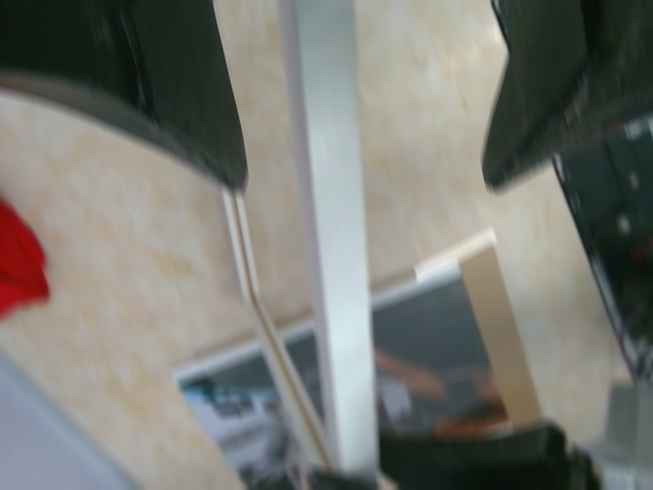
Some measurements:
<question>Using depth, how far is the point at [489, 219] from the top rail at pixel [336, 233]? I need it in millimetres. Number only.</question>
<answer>398</answer>
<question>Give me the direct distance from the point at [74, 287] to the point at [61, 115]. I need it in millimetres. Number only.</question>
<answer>201</answer>
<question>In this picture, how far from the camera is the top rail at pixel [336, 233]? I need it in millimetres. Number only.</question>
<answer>178</answer>
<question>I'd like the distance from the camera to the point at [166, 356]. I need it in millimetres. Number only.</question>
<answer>584</answer>
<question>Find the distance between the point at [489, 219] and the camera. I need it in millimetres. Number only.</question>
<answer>524</answer>
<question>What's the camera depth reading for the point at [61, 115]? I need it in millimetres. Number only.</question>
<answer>477</answer>
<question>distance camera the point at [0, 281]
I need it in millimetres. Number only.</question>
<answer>479</answer>
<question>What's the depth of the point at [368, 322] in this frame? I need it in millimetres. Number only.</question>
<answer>196</answer>
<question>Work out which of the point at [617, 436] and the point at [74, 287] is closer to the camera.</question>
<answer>point at [617, 436]</answer>
